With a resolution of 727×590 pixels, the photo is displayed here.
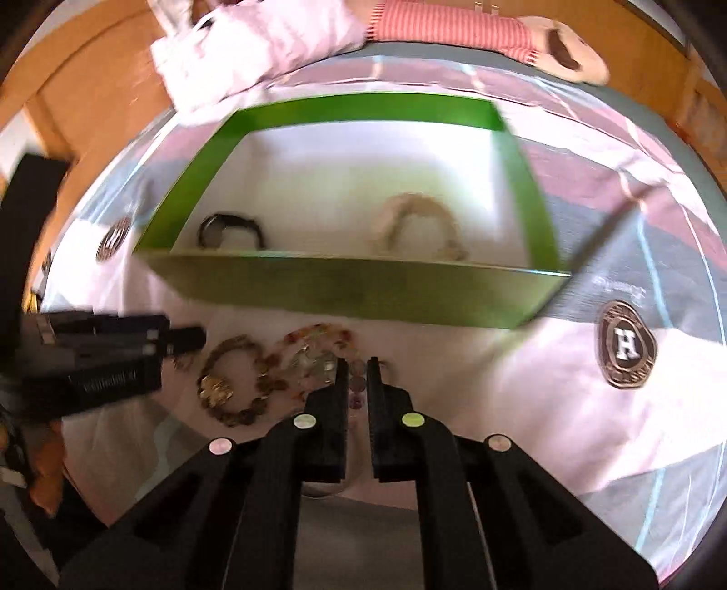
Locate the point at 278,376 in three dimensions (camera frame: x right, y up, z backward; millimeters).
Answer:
(-54, -54, -177)

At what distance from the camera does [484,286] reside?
0.131 metres

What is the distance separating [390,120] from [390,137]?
0.021 m

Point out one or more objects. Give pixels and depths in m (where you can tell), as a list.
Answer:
- bead bracelets (318, 359)
- green box (355, 291): 0.155 m

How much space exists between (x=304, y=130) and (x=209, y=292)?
0.202m

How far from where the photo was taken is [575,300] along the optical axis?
17.1 cm

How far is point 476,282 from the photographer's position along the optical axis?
12.9cm

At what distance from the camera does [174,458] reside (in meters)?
0.148

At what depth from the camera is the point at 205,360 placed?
0.187m

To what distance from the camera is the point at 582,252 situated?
0.193 meters

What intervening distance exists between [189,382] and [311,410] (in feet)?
0.495

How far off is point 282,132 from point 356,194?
125 millimetres

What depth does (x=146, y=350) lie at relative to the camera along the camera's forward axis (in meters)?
0.092

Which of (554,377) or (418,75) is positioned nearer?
(554,377)

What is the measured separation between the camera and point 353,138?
0.270m

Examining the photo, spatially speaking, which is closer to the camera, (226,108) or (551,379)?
(551,379)

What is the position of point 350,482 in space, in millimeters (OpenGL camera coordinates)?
(-5, -112, -141)

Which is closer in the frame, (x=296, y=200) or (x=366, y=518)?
(x=366, y=518)
